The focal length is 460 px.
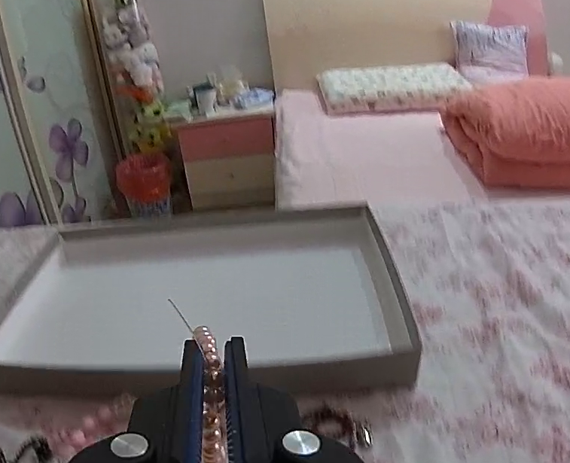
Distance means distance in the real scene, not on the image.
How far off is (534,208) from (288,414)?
49.1 cm

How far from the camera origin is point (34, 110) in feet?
5.09

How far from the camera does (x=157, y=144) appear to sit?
218.3 cm

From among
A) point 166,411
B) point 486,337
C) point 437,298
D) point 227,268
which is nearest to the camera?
point 166,411

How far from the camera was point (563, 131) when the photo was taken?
1.08 meters

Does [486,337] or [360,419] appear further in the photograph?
[486,337]

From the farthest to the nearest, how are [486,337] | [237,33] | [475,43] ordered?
[237,33] → [475,43] → [486,337]

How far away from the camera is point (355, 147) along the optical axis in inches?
61.02

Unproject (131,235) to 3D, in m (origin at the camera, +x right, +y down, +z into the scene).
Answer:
(-0.156, 0.004, 0.457)

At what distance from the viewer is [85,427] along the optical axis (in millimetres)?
260

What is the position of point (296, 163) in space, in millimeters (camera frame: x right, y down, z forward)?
(38, -214, 1469)

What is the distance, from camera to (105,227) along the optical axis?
1.491 ft

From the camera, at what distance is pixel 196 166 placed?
6.957 ft

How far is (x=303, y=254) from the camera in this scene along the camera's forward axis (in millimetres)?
435

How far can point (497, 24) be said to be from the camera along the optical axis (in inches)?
79.81

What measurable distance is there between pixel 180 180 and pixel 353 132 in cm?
98.3

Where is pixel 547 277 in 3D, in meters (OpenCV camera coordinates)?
(0.238, 0.040, 0.369)

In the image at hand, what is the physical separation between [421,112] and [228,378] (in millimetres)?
1879

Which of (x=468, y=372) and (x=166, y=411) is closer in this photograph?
(x=166, y=411)

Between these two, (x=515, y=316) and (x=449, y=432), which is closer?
(x=449, y=432)

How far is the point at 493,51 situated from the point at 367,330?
83.50 inches

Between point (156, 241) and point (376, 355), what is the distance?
0.27 metres

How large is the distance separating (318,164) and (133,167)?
1.05 m
